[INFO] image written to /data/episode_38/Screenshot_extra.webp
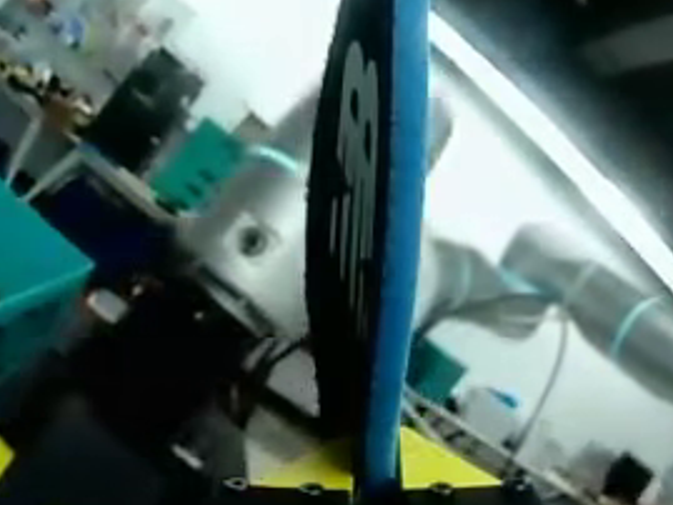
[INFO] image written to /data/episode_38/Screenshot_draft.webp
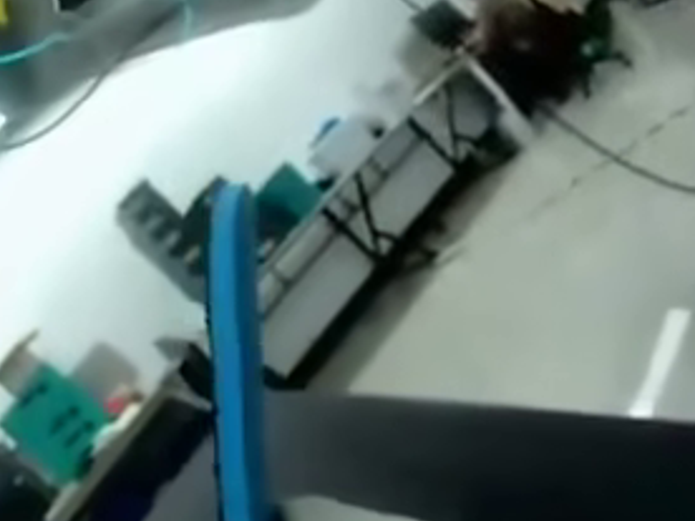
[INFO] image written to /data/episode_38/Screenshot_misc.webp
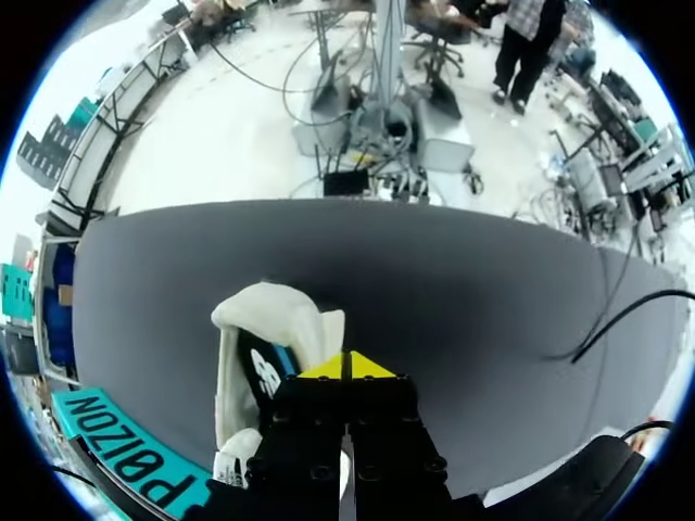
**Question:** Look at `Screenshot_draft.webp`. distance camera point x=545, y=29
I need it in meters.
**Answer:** About 3.47 meters.

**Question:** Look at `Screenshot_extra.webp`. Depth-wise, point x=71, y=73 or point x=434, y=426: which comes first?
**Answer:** It looks like point x=71, y=73 is nearer.

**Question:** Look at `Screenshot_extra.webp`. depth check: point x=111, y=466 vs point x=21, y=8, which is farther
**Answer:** Point x=21, y=8 sits farther back.

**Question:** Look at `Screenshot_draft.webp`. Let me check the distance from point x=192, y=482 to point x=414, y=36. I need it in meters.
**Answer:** It comes to 4.04 meters.

